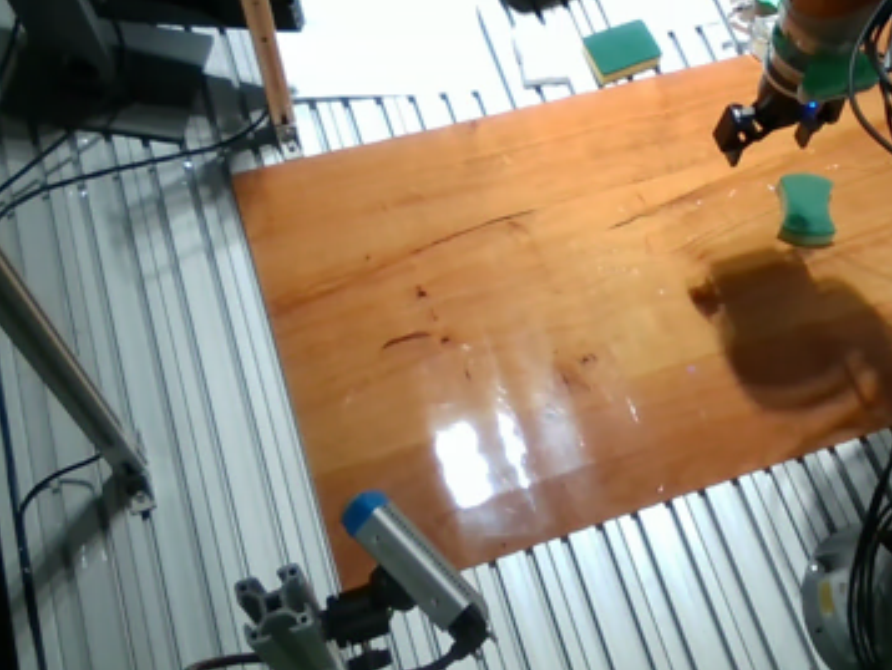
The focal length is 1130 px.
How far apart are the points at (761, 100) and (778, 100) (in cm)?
3.2
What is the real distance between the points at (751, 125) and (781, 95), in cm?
8.1
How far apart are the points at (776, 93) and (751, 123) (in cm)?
8.0
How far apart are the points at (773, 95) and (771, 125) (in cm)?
5.5
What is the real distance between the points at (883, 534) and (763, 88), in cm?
48.7
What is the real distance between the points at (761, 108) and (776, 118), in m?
0.025
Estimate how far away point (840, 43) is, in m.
1.083
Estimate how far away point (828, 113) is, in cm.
130.3
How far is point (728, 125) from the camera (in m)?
1.246
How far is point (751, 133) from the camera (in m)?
1.265
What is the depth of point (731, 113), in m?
1.236
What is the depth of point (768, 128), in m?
1.251
